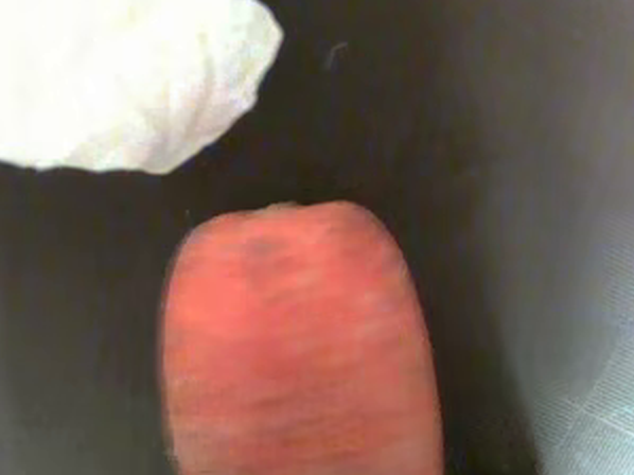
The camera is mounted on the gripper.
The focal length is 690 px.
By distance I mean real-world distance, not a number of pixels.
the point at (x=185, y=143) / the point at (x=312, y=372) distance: 29 millimetres
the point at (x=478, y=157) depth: 85 millimetres
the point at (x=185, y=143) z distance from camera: 77 millimetres
